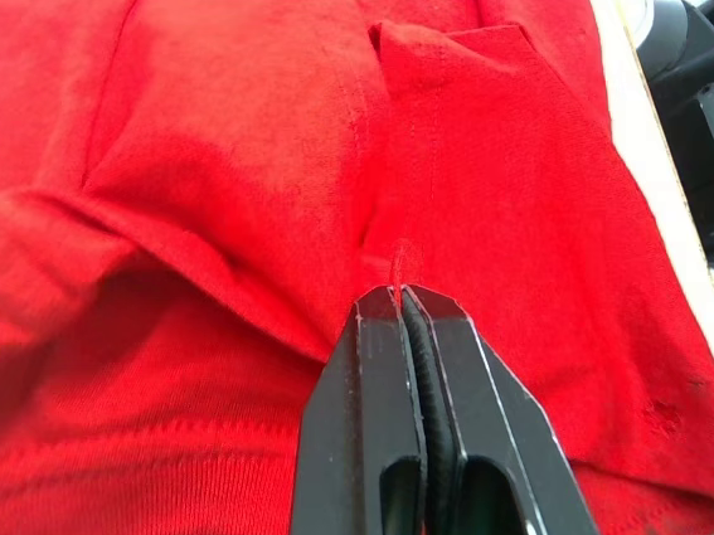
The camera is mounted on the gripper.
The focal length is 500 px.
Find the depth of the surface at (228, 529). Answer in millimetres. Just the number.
89
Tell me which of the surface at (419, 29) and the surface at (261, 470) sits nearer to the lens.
surface at (261, 470)
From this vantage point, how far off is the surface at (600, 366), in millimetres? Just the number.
105
